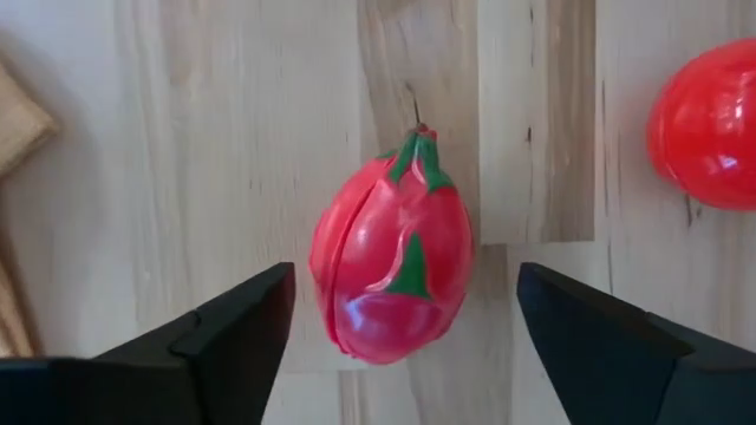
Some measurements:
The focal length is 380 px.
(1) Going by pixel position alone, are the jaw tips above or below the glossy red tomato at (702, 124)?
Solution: below
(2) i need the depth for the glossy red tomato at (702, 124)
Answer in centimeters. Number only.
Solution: 11.1
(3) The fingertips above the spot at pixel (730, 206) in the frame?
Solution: no
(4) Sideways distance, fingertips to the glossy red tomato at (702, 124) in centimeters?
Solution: 8.4 to the right
